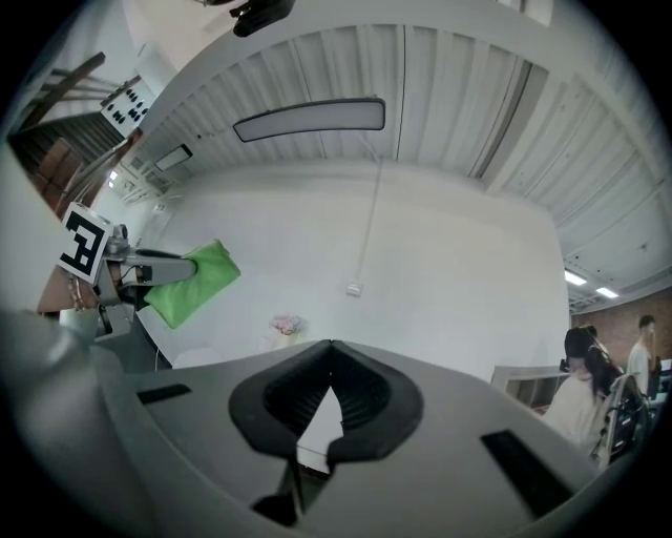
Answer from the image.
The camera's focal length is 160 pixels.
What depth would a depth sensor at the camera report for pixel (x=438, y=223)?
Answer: approx. 1006 millimetres
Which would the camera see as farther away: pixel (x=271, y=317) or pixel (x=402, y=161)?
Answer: pixel (x=402, y=161)
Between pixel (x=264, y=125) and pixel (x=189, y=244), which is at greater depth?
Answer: pixel (x=189, y=244)
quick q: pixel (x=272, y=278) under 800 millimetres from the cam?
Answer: no
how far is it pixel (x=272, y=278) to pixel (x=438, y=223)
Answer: approx. 1256 millimetres
